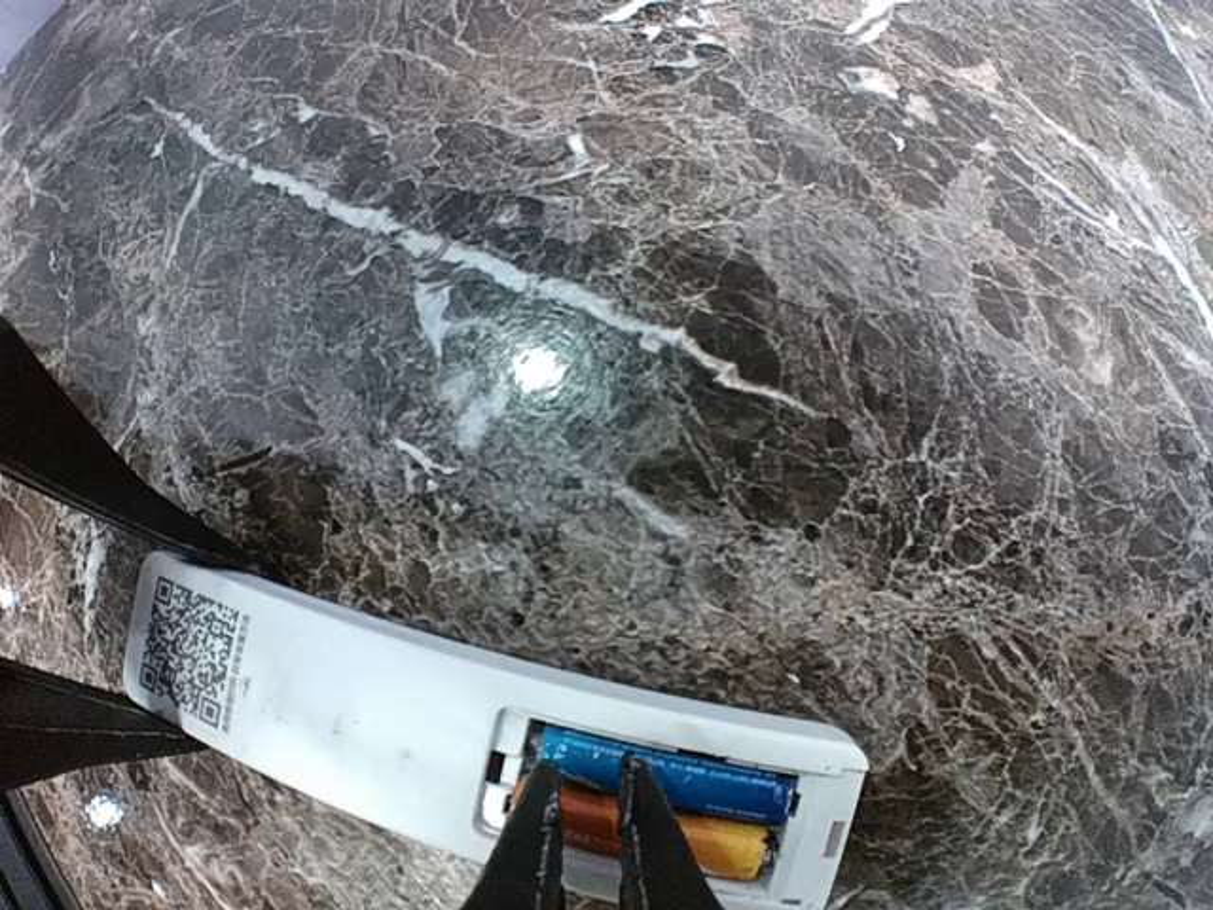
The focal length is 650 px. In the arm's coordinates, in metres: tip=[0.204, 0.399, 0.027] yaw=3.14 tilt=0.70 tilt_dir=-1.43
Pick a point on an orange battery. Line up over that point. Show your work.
Orange battery: pixel (730, 848)
Going straight down, the gripper lands at: (605, 757)
Error right in the image ≈ 0.023 m
Error up in the image ≈ -0.012 m
Image right, in the arm's axes = (cos(yaw), sin(yaw)) = (cos(3.14), sin(3.14)) = (-1.000, 0.002)
Image up, in the arm's axes = (-sin(yaw), cos(yaw)) = (-0.002, -1.000)
Move = error right × image right + error up × image up = 0.023 × (-1.000, 0.002) + (-0.012) × (-0.002, -1.000) = (-0.023, 0.012) m
Target = tip + move = (0.204, 0.399) + (-0.023, 0.012) = (0.181, 0.411) m
Distance to move = √((-0.023)² + 0.012²) = 0.026 m
Lined up already (within 0.02 m)? 0.026 ≥ 0.02, so no
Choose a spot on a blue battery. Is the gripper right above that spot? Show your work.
Blue battery: pixel (696, 785)
Going straight down, the gripper lands at: (605, 757)
Error right in the image ≈ 0.017 m
Error up in the image ≈ 0.000 m
Image right, in the arm's axes = (cos(yaw), sin(yaw)) = (cos(3.14), sin(3.14)) = (-1.000, 0.002)
Image up, in the arm's axes = (-sin(yaw), cos(yaw)) = (-0.002, -1.000)
Move = error right × image right + error up × image up = 0.017 × (-1.000, 0.002) + 0.000 × (-0.002, -1.000) = (-0.017, 0.000) m
Target = tip + move = (0.204, 0.399) + (-0.017, 0.000) = (0.187, 0.399) m
Distance to move = √((-0.017)² + 0.000²) = 0.017 m
Lined up (within 0.02 m)? 0.017 < 0.02, so yes
